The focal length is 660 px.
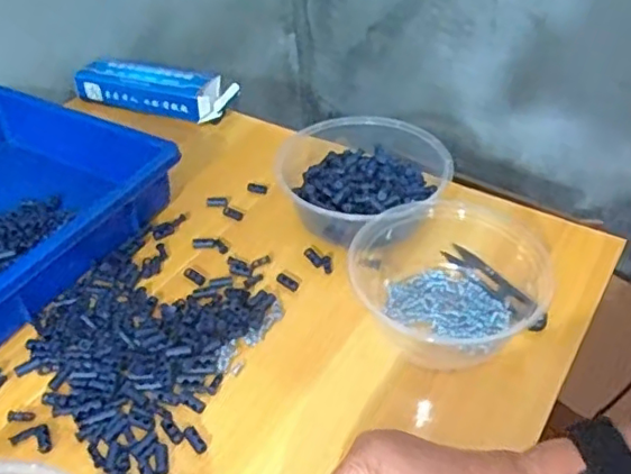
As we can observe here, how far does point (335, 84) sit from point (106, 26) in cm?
43.9

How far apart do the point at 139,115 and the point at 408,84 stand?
0.483 metres

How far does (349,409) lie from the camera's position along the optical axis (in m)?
0.436

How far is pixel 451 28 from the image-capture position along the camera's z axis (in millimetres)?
947

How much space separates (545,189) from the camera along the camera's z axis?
1.031 m

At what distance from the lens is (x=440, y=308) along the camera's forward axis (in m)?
0.487

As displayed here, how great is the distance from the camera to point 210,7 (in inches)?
36.28

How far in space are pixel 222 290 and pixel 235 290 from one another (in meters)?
0.010

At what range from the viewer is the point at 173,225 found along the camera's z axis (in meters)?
0.580

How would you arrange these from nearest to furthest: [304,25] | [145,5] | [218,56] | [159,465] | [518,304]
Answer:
[159,465], [518,304], [145,5], [218,56], [304,25]

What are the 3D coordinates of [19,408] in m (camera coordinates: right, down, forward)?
(-0.199, 0.115, 0.440)

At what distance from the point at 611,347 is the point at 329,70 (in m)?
0.616

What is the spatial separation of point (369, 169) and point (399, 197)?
0.152ft

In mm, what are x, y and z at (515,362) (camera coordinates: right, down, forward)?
(139, 87, 456)

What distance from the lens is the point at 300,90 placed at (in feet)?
3.736

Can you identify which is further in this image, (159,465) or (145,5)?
(145,5)

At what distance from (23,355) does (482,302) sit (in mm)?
336

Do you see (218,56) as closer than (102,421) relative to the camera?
No

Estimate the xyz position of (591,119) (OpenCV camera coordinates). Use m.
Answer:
(0.390, -0.166, 0.927)

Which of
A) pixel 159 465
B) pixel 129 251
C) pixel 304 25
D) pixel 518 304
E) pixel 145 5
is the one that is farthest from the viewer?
pixel 304 25

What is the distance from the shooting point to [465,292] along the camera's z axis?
0.496 metres

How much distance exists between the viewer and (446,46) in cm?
96.9

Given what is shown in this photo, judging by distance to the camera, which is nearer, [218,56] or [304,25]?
[218,56]
